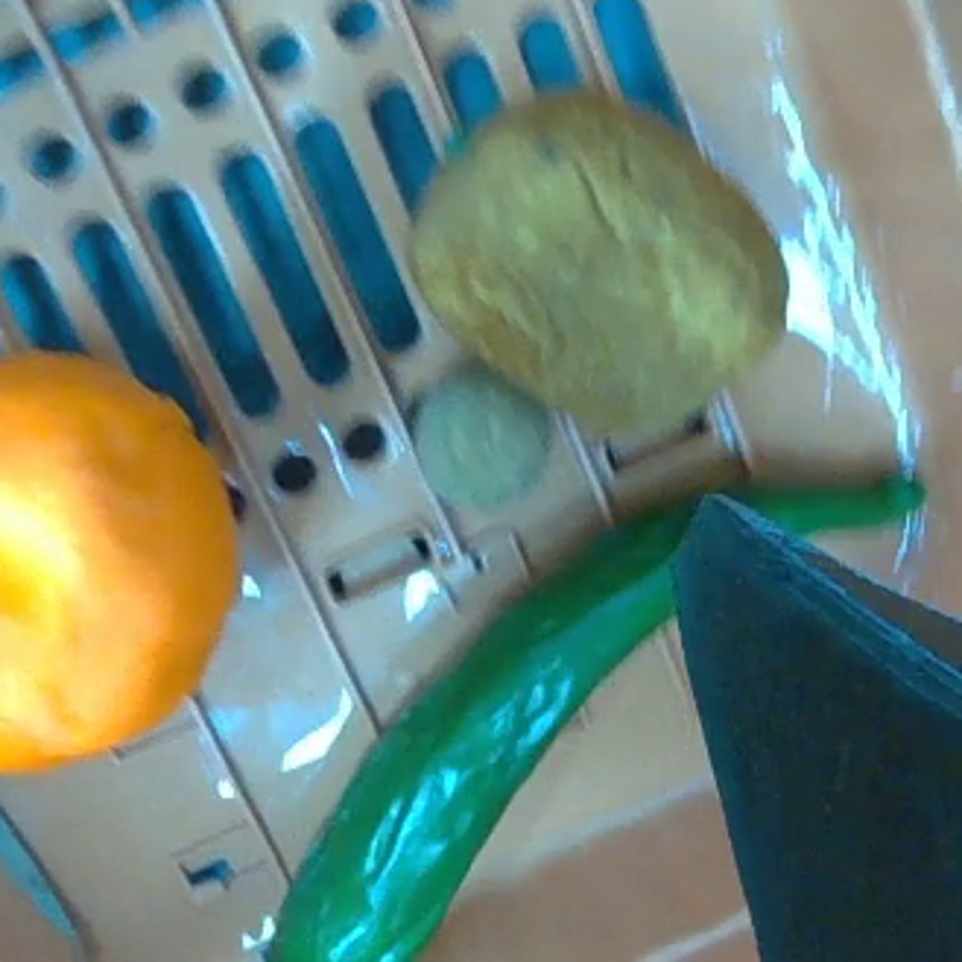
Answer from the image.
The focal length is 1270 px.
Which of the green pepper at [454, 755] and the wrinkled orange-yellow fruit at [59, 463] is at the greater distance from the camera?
green pepper

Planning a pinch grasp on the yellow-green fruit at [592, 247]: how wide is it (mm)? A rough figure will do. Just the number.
61

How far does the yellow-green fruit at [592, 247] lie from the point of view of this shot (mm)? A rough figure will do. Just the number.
211

